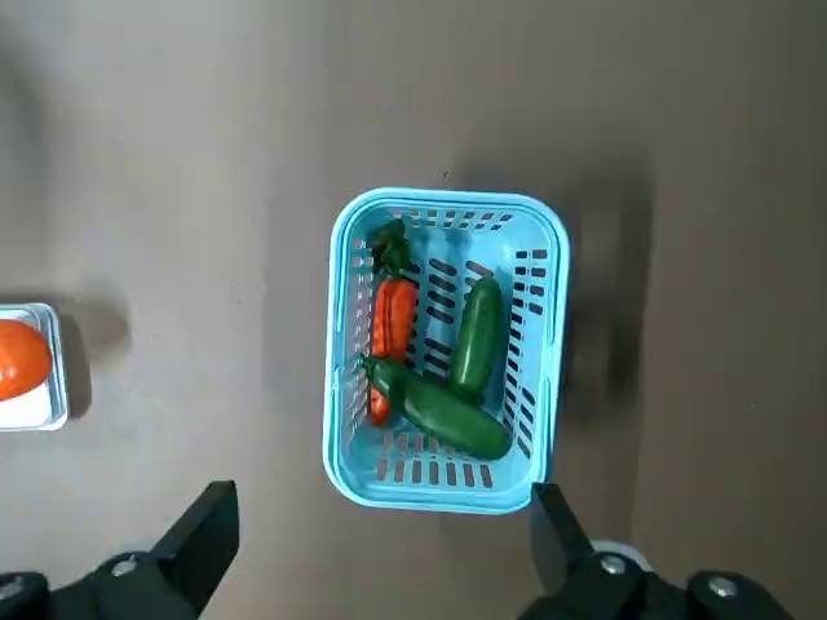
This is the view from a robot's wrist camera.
the basket @ (467, 235) horizontal offset from tool tip	Right by 6.5 cm
range to the basket @ (467, 235)	56.2 cm
the green vegetable @ (460, 425) distance from viewpoint	50.8 cm
side offset the green vegetable @ (460, 425)	Right by 5.3 cm
